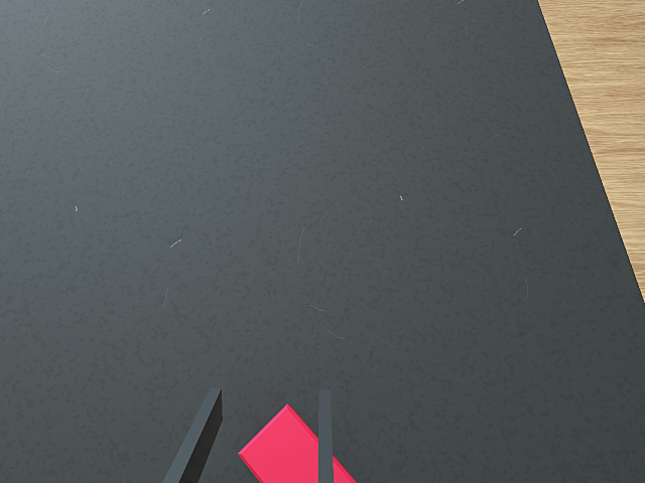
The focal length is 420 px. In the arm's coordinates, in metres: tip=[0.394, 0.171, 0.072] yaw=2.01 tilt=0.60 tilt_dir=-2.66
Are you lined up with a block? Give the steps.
Block: at (288, 452)
Spot straight below the gripper: (287, 409)
Gap right in the image ≈ 0.004 m
Gap up in the image ≈ -0.018 m
Image right, in the arm's axes = (cos(yaw), sin(yaw)) = (cos(2.01), sin(2.01)) = (-0.425, 0.905)
Image up, in the arm's axes = (-sin(yaw), cos(yaw)) = (-0.905, -0.425)
Move = gap right × image right + gap up × image up = 0.004 × (-0.425, 0.905) + (-0.018) × (-0.905, -0.425) = (0.015, 0.011) m
Goal = tip + move = (0.394, 0.171) + (0.015, 0.011) = (0.409, 0.182) m
Distance to move = √(0.015² + 0.011²) = 0.019 m
Lined up (within 0.02 m)? 0.019 < 0.02, so yes
